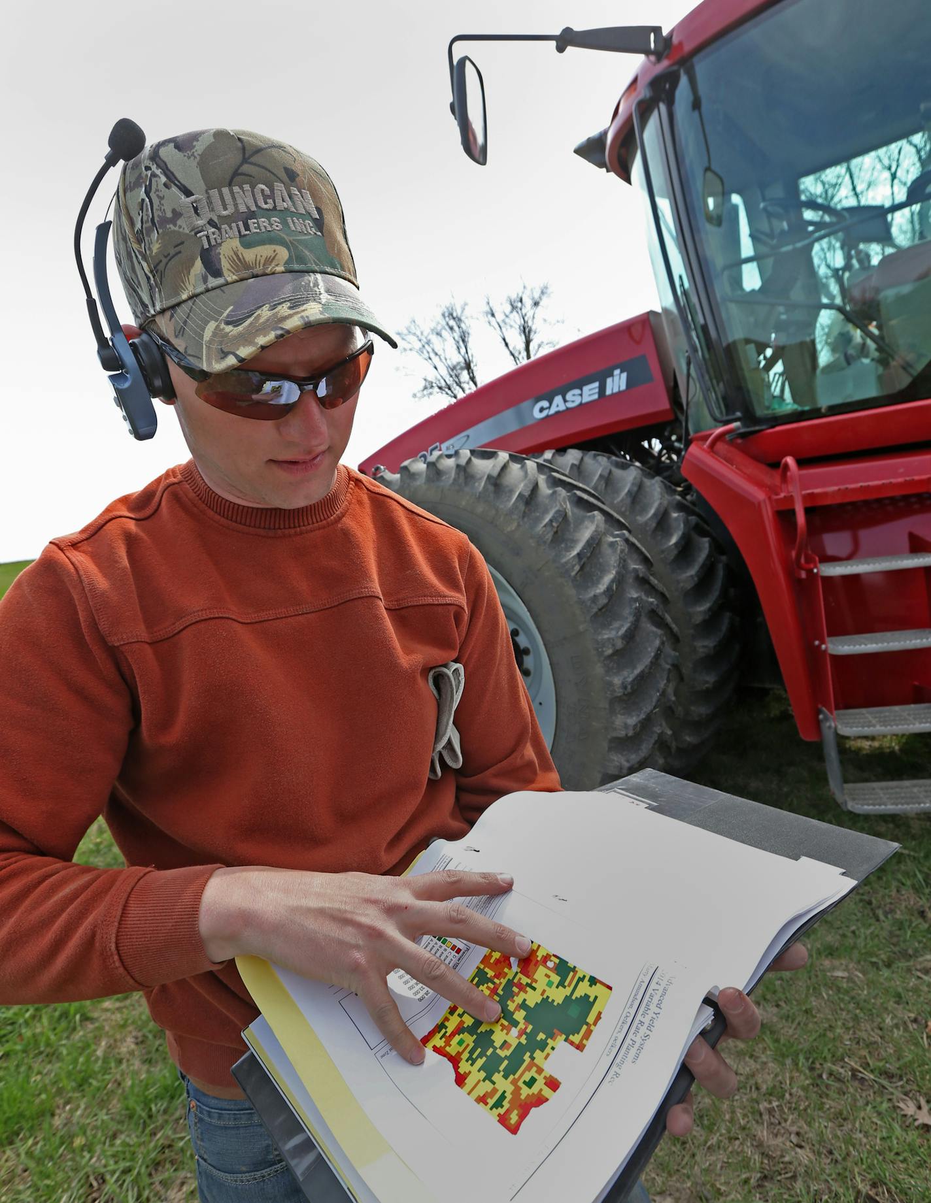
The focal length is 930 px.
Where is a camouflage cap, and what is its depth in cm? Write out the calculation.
Pixel: (231, 247)
Opposite edges: (121, 184), (395, 343)
Size in pixels = sqrt((395 - 121)^2 + (343 - 184)^2) = 317 px
Real size ≈ 22.2 cm
Depth = focal length * real size / size in pixels = 930 * 22.2 / 317 = 65.1 cm
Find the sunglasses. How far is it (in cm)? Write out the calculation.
Pixel: (278, 386)
Opposite edges: (194, 391), (365, 377)
Size in pixels = sqrt((365 - 194)^2 + (391 - 377)^2) = 172 px
Real size ≈ 12.2 cm
Depth = focal length * real size / size in pixels = 930 * 12.2 / 172 = 66.0 cm
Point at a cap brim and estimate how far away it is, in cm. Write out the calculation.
Pixel: (259, 315)
Opposite edges: (160, 334), (360, 298)
Size in pixels = sqrt((360 - 160)^2 + (334 - 298)^2) = 203 px
Real size ≈ 14.0 cm
Depth = focal length * real size / size in pixels = 930 * 14.0 / 203 = 64.1 cm
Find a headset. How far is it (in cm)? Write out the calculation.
Pixel: (121, 350)
Opposite edges: (114, 127), (140, 439)
Size in pixels = sqrt((140 - 114)^2 + (439 - 127)^2) = 313 px
Real size ≈ 23.3 cm
Depth = focal length * real size / size in pixels = 930 * 23.3 / 313 = 69.2 cm
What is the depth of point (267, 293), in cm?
64.4
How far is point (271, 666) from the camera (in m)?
0.685
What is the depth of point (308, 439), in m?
0.681
